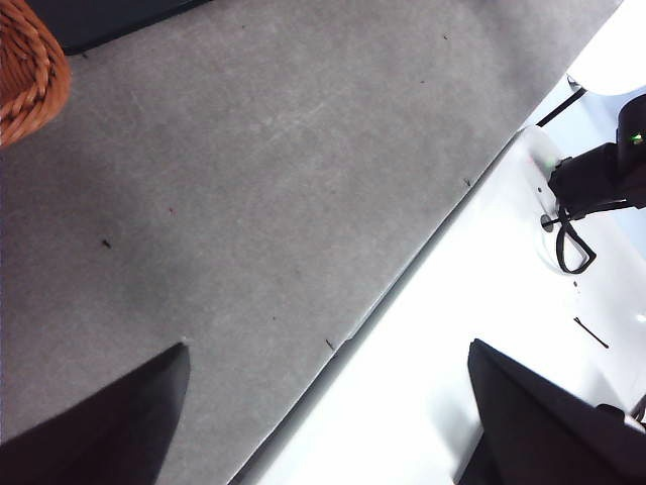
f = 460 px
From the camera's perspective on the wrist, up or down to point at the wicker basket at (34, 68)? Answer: up
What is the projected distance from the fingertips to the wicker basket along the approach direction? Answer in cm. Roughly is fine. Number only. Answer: 13
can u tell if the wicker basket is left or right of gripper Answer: left
